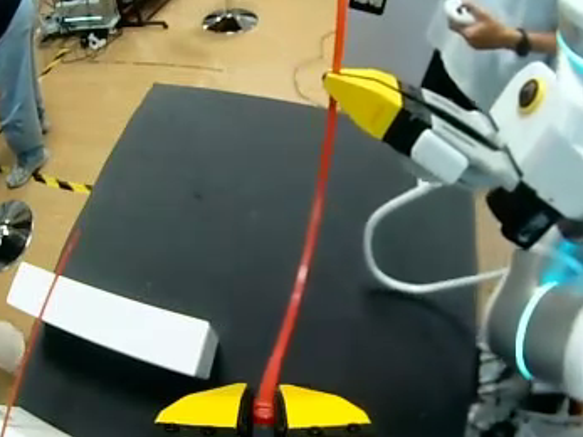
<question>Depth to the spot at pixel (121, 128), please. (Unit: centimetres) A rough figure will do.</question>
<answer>163</answer>
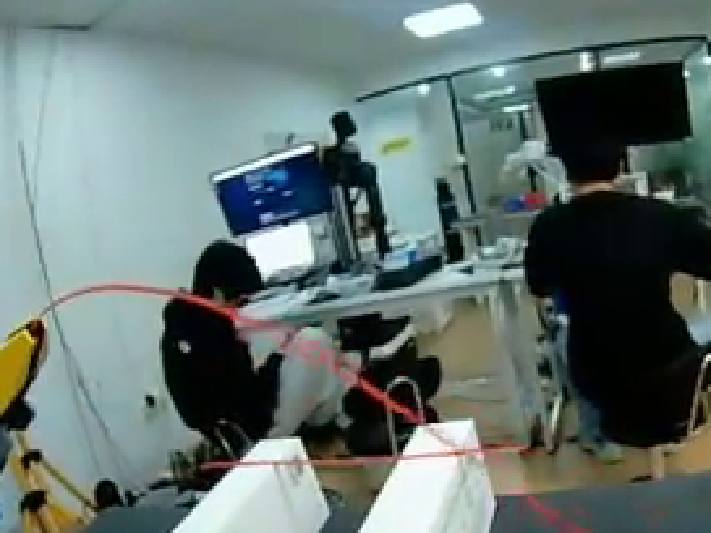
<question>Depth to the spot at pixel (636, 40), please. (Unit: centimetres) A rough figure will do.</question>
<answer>498</answer>
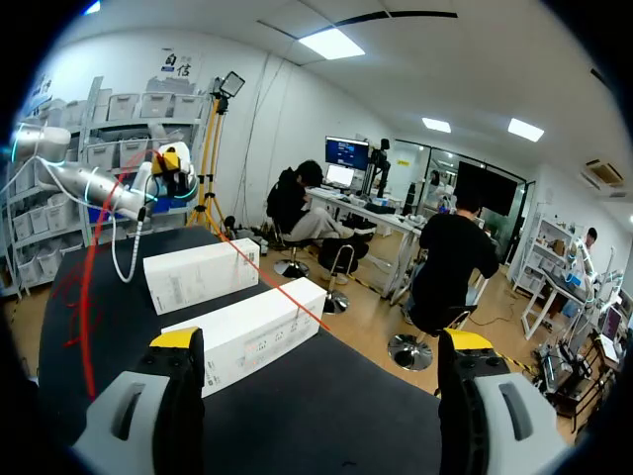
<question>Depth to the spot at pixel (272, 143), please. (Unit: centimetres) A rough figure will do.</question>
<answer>266</answer>
